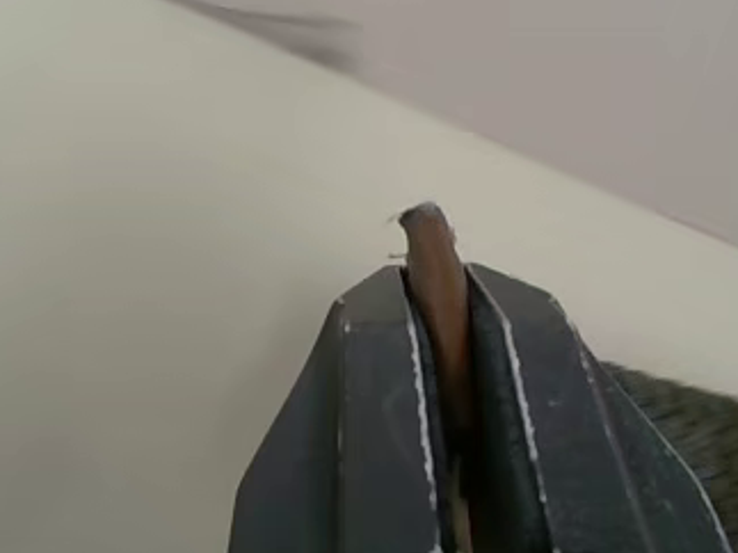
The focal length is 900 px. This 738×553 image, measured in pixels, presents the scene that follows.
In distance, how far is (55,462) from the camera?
10.0 centimetres

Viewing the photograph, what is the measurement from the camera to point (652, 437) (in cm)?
6.9

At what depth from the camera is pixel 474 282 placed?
8.6 cm

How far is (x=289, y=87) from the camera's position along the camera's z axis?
0.529ft

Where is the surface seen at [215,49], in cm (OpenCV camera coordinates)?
(-2.7, -4.0, 15.9)

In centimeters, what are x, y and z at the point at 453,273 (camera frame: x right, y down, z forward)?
(0.8, 0.0, 8.5)

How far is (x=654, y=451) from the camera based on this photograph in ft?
0.22

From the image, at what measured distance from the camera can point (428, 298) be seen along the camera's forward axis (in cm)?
8.3

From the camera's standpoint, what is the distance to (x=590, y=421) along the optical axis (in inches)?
2.65

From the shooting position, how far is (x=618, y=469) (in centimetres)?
6.4

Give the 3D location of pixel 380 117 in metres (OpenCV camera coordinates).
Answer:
(0.002, -0.030, 0.168)

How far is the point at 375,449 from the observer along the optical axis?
65mm
